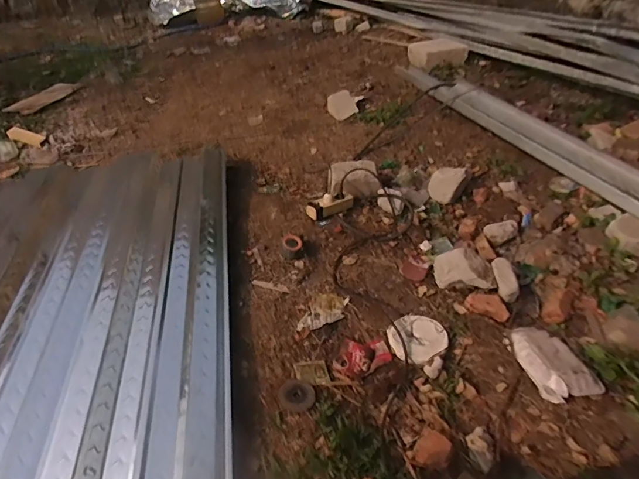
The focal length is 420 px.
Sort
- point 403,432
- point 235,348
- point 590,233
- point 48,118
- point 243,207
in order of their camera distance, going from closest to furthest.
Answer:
1. point 403,432
2. point 235,348
3. point 590,233
4. point 243,207
5. point 48,118

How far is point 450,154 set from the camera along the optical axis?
5.270 feet

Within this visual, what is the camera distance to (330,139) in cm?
174.3

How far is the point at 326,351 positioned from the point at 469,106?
106.3cm

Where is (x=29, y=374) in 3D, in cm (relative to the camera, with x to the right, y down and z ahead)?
(-65.9, 30.7, 89.8)

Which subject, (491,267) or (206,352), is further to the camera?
(491,267)

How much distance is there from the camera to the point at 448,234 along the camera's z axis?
53.21 inches

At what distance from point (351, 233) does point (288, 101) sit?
39.32 inches

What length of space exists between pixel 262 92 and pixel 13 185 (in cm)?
123.5

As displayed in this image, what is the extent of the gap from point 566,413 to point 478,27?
2.01 meters

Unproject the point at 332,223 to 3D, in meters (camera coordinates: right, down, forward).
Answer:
(0.040, -0.050, 1.357)

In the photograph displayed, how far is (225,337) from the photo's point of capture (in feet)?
3.13

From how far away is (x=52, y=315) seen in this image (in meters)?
1.02

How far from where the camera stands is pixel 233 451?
77.9 centimetres

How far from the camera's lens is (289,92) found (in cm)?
216.6

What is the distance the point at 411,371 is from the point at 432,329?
0.13m

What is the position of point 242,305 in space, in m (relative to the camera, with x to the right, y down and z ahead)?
(-0.200, 0.171, 1.073)

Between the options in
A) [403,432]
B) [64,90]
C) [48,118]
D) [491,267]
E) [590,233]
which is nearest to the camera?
[403,432]

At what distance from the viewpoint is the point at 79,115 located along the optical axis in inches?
84.66

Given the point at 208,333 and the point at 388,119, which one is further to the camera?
the point at 388,119

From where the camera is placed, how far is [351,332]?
105.0 cm

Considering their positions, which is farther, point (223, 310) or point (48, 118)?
point (48, 118)

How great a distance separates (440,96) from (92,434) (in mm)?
1574
